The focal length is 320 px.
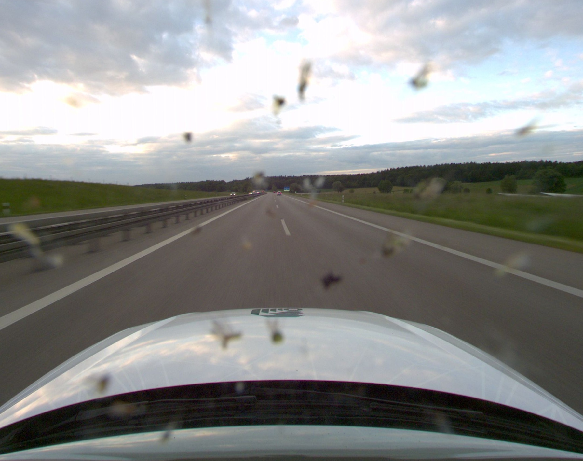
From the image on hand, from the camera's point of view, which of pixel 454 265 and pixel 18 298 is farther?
pixel 454 265

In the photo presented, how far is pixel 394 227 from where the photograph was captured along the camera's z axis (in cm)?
1323

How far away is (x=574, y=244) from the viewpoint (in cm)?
881

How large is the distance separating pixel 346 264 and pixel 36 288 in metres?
5.49

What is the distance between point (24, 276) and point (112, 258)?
162 cm

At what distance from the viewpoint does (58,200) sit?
3507 cm

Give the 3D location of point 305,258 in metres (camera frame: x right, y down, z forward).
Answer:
(0.27, 0.60, 7.18)

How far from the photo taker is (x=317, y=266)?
646 centimetres

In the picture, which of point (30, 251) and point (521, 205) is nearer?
point (30, 251)

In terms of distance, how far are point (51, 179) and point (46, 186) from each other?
27.6 ft

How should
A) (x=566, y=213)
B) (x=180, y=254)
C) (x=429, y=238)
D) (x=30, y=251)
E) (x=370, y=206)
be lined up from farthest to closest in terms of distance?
1. (x=370, y=206)
2. (x=566, y=213)
3. (x=429, y=238)
4. (x=180, y=254)
5. (x=30, y=251)

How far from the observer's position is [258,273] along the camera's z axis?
5.90 m

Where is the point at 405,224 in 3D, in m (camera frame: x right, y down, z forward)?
(4.89, -0.30, 14.15)

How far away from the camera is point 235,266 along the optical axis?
6403mm

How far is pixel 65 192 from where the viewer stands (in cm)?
3950

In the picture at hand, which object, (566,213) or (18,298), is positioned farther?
(566,213)

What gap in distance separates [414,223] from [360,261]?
8866 millimetres

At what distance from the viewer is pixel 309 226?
13.5m

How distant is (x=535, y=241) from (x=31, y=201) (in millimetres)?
40407

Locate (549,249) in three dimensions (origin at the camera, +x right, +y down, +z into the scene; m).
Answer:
(6.44, 0.42, 8.50)

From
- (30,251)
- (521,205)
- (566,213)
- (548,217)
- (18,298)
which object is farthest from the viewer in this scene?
(521,205)

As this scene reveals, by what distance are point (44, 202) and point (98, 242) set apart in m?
29.9

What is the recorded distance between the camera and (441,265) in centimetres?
667
